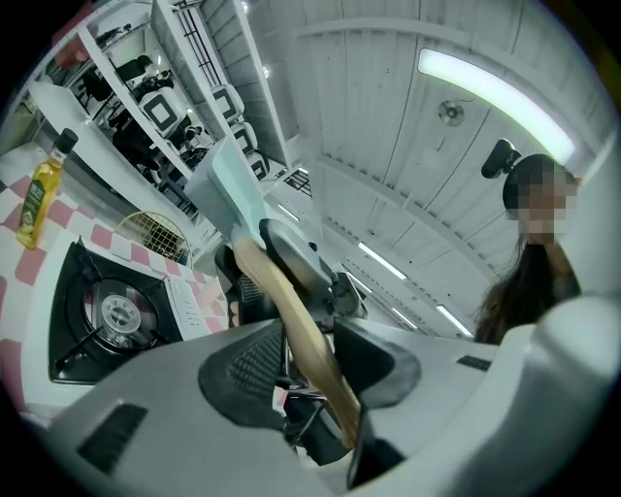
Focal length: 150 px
### Estimate the distance that separates the spot at pixel (x=341, y=169) and the spot at pixel (x=357, y=221). Answer in m. No need to be exact.
1.4 m

### What depth would a depth sensor at the camera report for the spot at pixel (x=434, y=175)? Answer in m. No need to be exact.
1.3 m

### Camera distance of the spot at pixel (x=418, y=185)? Answer in m. No need to be exact.
1.6 m

